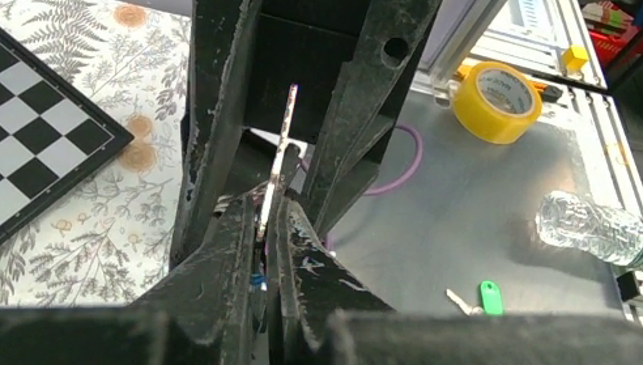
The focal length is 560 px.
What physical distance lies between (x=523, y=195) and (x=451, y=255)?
0.151 metres

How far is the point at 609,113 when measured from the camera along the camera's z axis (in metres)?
0.874

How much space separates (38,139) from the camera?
0.546m

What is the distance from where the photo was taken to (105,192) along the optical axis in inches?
22.05

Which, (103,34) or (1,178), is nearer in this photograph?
(1,178)

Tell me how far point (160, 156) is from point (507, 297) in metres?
0.411

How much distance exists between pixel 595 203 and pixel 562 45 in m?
0.362

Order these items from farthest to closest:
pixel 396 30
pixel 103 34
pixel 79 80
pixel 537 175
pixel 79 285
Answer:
pixel 537 175
pixel 103 34
pixel 79 80
pixel 79 285
pixel 396 30

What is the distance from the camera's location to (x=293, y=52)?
19.6 centimetres

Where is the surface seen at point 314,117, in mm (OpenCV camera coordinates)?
(-3, -25, 213)

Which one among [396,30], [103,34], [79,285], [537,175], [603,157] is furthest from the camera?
[603,157]

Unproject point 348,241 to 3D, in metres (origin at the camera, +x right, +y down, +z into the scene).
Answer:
(0.027, 0.062, 0.616)

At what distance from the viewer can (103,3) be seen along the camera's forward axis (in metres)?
0.690

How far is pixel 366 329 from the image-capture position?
0.034m

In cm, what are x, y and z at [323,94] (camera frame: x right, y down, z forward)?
(0.0, -3.2, 20.5)

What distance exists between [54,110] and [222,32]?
479 millimetres

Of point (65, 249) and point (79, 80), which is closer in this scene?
point (65, 249)

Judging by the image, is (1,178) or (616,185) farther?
(616,185)

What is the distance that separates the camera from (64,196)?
543mm

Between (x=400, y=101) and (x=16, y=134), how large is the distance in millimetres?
481

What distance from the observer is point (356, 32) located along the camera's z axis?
188 mm

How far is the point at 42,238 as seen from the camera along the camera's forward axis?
517 mm

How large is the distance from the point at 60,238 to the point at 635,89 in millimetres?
2408
